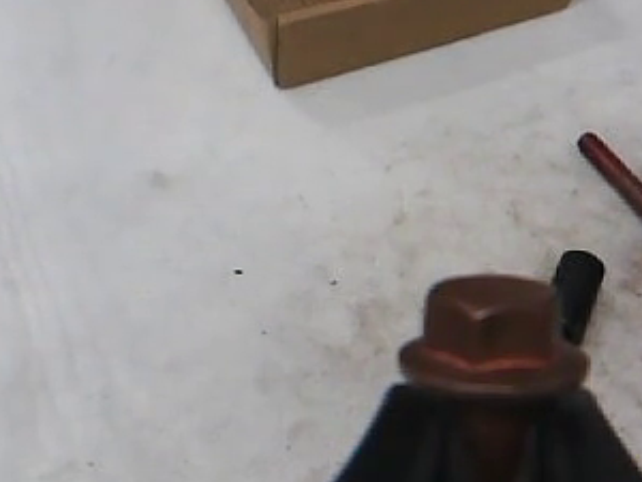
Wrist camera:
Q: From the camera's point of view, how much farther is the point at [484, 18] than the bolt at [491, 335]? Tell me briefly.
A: by 36.2 centimeters
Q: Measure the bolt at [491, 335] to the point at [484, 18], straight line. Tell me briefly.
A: 38.2 centimeters
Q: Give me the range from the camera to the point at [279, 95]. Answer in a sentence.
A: It's roughly 45.1 centimeters from the lens.
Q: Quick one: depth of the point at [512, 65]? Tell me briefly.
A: Maybe 46.6 centimeters.
